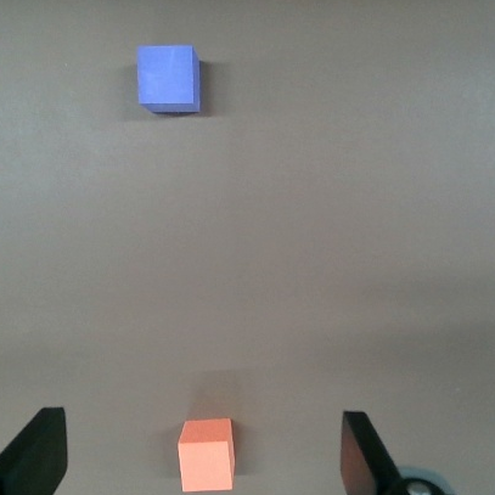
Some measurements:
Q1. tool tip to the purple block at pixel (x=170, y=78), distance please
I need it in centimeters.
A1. 42.0 centimeters

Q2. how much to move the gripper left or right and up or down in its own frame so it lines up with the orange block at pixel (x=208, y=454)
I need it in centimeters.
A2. 2.2 centimeters left and 23.3 centimeters down

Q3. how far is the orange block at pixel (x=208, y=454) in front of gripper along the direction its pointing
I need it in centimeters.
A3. 37.6 centimeters

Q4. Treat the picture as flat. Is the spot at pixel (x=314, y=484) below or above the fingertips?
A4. below

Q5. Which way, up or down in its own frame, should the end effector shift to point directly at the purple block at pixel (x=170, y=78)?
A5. up

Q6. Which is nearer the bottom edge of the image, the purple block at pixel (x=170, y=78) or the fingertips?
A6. the fingertips

